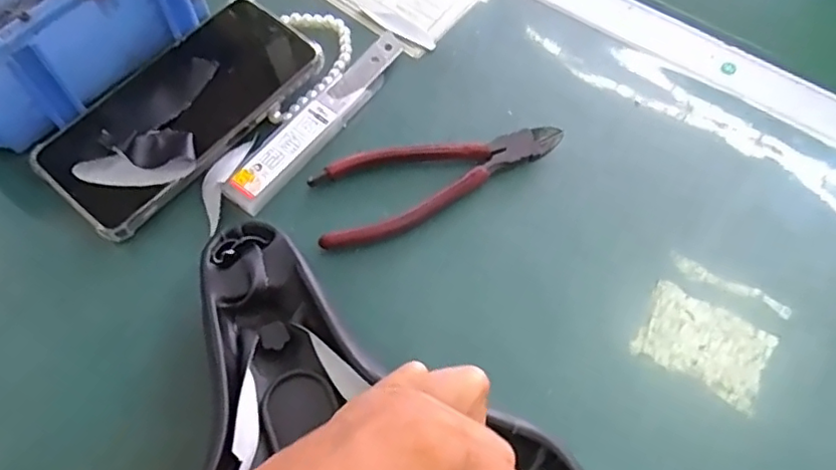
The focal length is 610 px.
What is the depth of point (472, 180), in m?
0.35
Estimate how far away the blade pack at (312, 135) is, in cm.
37.1
